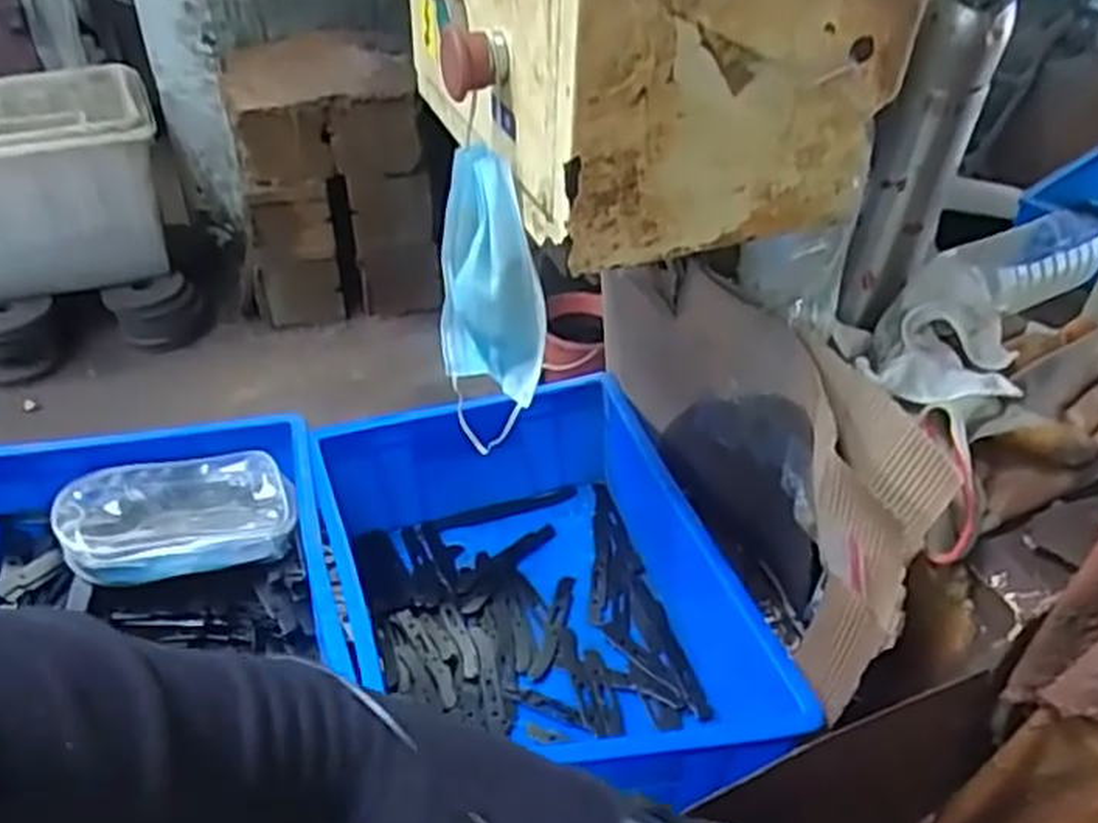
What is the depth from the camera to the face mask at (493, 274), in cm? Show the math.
Edge pixels: (488, 146), (488, 454)
Actual span across the view ~ 21.2 cm
Span in the image = 454 - 146 = 308 px
Focal length ~ 900 px
Depth = focal length * actual span / span in the image = 900 * 21.2 / 308 = 61.9 cm
